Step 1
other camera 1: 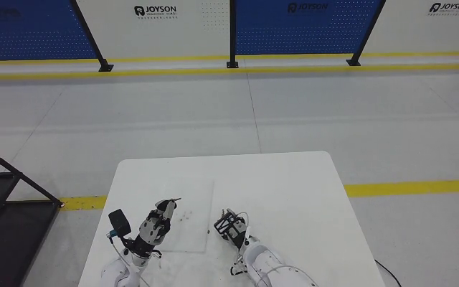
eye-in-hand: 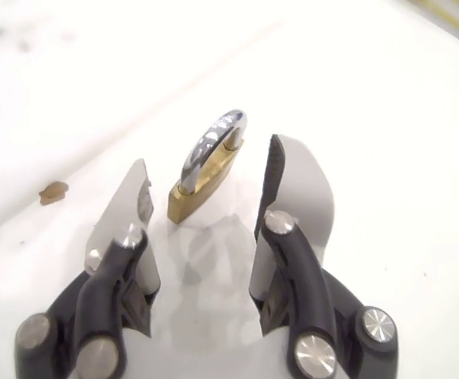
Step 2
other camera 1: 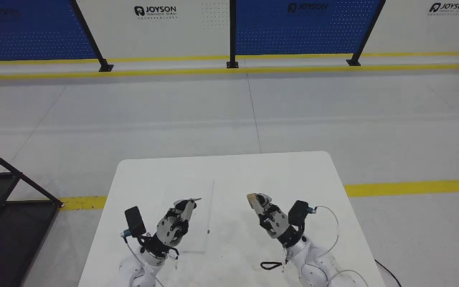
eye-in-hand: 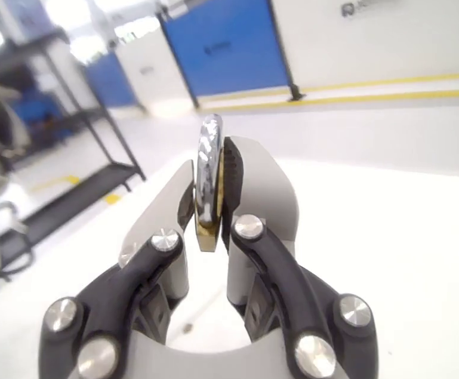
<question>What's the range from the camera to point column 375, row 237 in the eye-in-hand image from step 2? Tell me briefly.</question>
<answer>Close to 36.0 cm.</answer>
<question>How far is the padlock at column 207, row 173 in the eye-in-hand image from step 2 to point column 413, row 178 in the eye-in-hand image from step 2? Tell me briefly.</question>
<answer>Looks like 40.5 cm.</answer>
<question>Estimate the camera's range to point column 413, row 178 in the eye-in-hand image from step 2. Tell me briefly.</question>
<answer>Somewhere near 41.1 cm.</answer>
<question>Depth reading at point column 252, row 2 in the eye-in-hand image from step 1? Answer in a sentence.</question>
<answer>Its depth is about 23.5 cm.</answer>
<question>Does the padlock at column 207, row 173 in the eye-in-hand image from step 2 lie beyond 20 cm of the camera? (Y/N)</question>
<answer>N.</answer>
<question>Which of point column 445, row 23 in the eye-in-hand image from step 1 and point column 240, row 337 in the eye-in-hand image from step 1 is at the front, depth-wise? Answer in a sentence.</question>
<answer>The nearer one is point column 240, row 337 in the eye-in-hand image from step 1.</answer>
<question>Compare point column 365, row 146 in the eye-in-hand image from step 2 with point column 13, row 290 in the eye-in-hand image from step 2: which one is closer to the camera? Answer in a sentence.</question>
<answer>It's point column 13, row 290 in the eye-in-hand image from step 2.</answer>
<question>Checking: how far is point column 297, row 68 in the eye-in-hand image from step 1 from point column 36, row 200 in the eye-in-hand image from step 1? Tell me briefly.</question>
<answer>Around 19.4 cm, point to point.</answer>
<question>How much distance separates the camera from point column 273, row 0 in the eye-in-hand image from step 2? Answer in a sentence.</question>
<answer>Its depth is about 221.5 cm.</answer>
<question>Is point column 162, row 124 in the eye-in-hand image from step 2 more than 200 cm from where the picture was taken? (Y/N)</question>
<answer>Y.</answer>
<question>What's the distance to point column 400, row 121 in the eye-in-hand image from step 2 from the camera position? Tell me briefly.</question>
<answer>165.2 cm.</answer>
